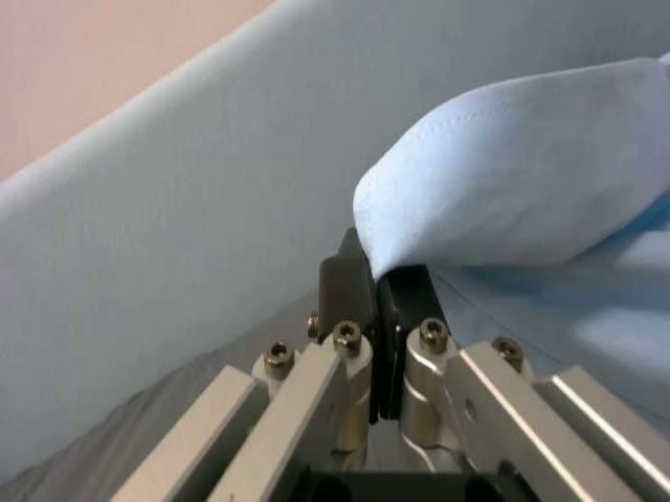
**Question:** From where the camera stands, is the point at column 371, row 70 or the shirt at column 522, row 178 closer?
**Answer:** the shirt at column 522, row 178

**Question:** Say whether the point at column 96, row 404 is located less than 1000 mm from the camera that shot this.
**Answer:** yes

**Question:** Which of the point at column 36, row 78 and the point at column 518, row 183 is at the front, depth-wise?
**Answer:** the point at column 518, row 183

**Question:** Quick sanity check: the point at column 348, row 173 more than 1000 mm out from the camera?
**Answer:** no

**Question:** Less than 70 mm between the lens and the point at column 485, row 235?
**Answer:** no

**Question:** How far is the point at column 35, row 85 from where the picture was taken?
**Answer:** 611 mm

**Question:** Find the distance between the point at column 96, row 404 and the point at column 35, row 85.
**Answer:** 460 mm

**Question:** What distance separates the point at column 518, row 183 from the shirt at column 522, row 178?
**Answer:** 2 mm

